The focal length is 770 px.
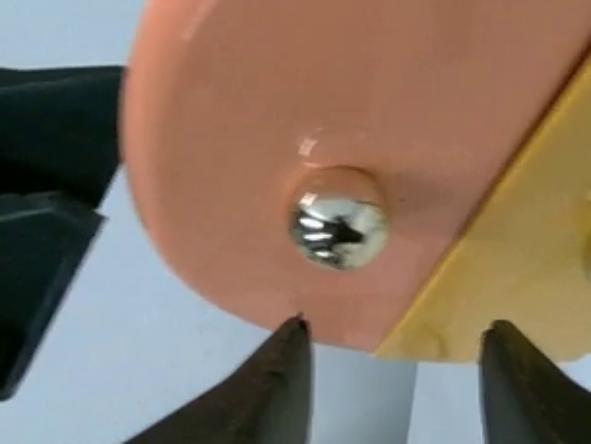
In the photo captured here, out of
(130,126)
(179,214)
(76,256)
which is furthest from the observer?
(76,256)

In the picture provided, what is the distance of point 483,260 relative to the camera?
0.632 ft

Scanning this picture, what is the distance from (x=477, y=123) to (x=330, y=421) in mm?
780

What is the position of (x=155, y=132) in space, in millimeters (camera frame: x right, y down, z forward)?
(-27, -18, 156)

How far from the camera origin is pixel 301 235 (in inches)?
6.33

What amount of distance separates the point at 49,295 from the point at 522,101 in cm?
14.0

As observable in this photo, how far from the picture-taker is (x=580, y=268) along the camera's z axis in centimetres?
19.3

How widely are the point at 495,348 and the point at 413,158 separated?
0.155 feet

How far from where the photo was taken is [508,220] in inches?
6.84

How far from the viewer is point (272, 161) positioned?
0.160 metres

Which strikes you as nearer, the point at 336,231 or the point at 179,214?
the point at 336,231

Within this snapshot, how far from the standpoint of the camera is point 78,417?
0.856m

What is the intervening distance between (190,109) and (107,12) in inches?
24.11

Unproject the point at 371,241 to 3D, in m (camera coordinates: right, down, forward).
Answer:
(0.016, 0.004, 0.162)

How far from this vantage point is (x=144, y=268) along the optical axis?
2.641ft

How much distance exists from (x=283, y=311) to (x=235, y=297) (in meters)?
0.016

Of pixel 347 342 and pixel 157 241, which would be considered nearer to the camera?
pixel 157 241

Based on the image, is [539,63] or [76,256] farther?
[76,256]

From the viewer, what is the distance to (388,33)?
12.7 centimetres

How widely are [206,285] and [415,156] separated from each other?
8.1cm

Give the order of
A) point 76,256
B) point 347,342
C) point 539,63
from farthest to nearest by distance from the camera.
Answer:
point 347,342 > point 76,256 > point 539,63

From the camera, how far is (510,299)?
8.39 inches

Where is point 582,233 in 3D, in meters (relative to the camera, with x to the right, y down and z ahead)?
(0.069, 0.003, 0.178)
